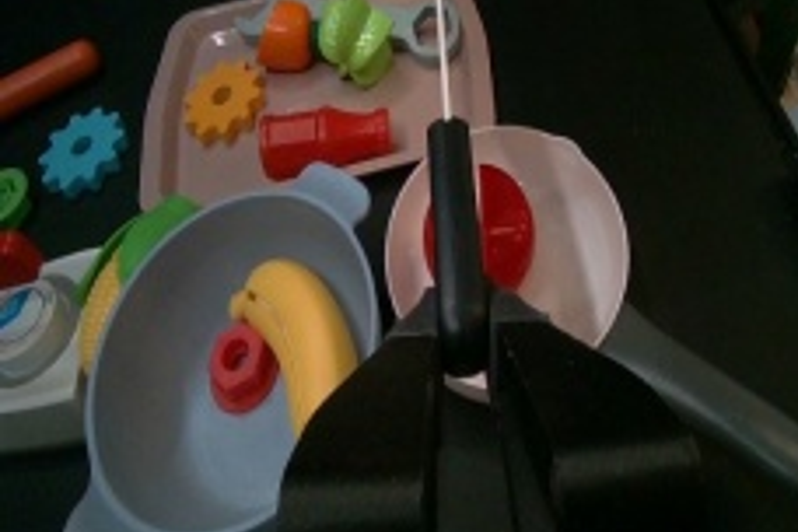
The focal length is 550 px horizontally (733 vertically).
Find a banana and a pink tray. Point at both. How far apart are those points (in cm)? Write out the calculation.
Banana: pixel (285, 302), depth: about 24.4 cm
Pink tray: pixel (173, 159), depth: about 33.4 cm
Gap across the image: about 11.1 cm
Depth gap = 33.4 - 24.4 = 9.0 cm
Distance = sqrt(gap across the image^2 + depth gap^2) = sqrt(11.1^2 + 9.0^2) = 14.3 cm
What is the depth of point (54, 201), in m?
0.33
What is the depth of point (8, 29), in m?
0.41
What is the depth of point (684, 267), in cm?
27.5
